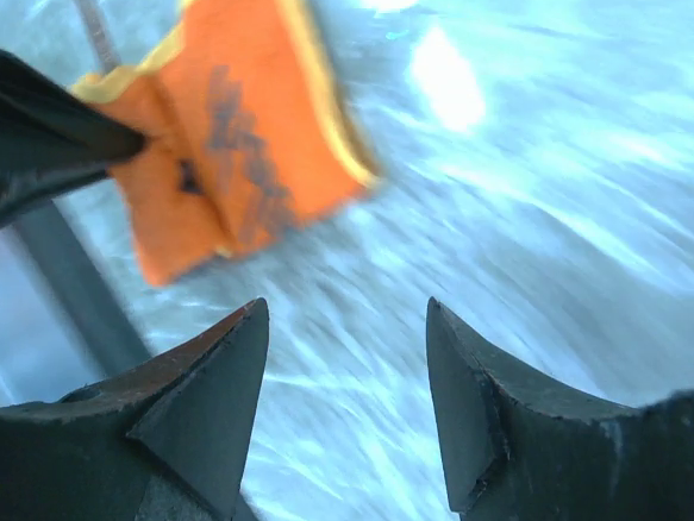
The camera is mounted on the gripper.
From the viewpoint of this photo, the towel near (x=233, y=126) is 24 cm away.
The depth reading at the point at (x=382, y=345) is 25 cm.
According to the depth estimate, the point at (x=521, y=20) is 16 cm from the camera.
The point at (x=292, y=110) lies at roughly 22 cm from the camera.
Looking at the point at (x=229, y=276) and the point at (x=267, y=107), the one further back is the point at (x=229, y=276).
